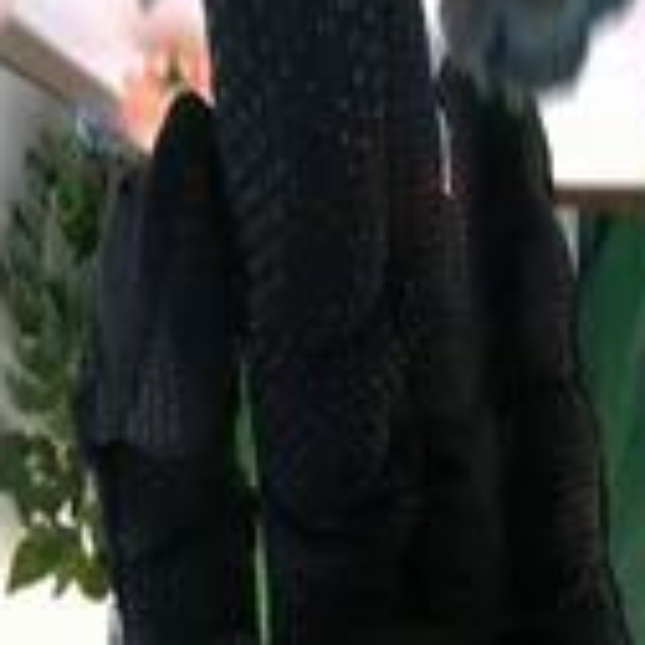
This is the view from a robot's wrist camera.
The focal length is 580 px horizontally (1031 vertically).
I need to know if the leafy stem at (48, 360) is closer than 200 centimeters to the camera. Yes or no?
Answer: No.
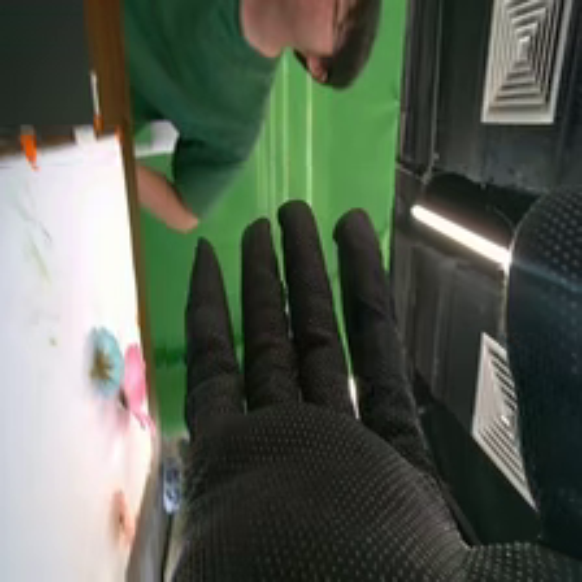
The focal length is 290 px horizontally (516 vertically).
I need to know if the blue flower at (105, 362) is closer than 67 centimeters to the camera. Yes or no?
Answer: Yes.
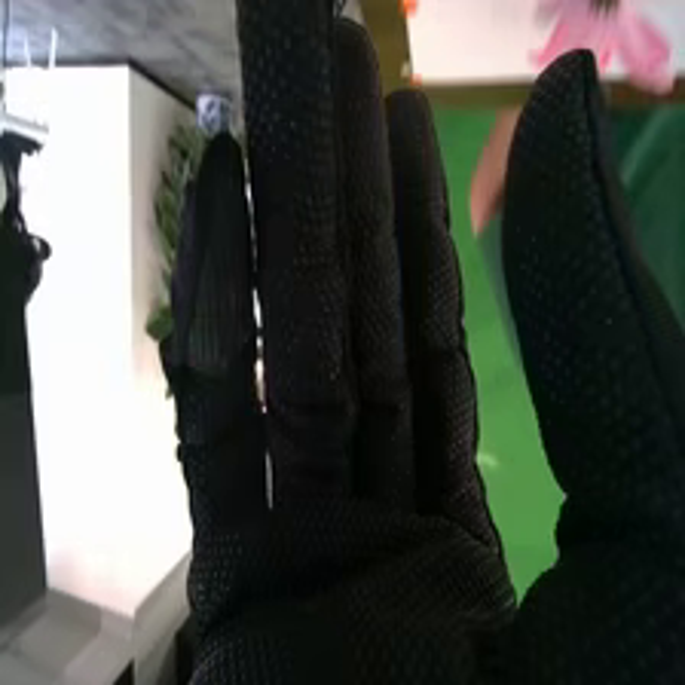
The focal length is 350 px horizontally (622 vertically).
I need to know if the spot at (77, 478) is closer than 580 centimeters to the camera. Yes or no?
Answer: Yes.
